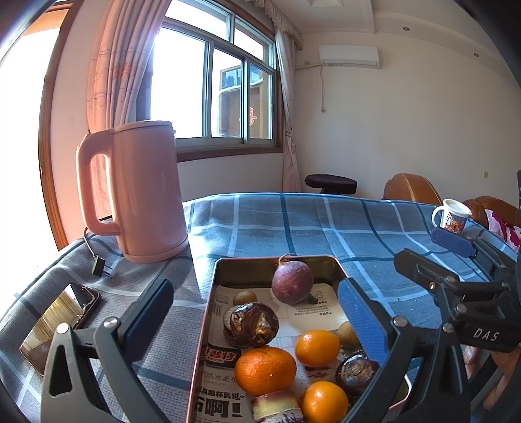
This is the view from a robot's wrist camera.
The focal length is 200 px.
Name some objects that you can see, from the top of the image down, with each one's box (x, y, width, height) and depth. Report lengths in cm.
- pink electric kettle: [76, 121, 112, 142], 28.9 cm
- black stool: [304, 174, 53, 21], 198.2 cm
- black power plug: [83, 216, 29, 62], 22.4 cm
- red onion: [271, 254, 43, 51], 20.1 cm
- metal tray: [186, 255, 225, 168], 24.5 cm
- small brown round fruit: [233, 291, 25, 15], 21.6 cm
- dark brown round snack: [230, 302, 49, 46], 14.0 cm
- small brown round fruit: [337, 321, 23, 29], 15.4 cm
- orange citrus fruit: [295, 330, 45, 37], 13.4 cm
- orange citrus fruit: [234, 346, 62, 51], 10.9 cm
- dark brown round snack: [335, 350, 44, 48], 10.8 cm

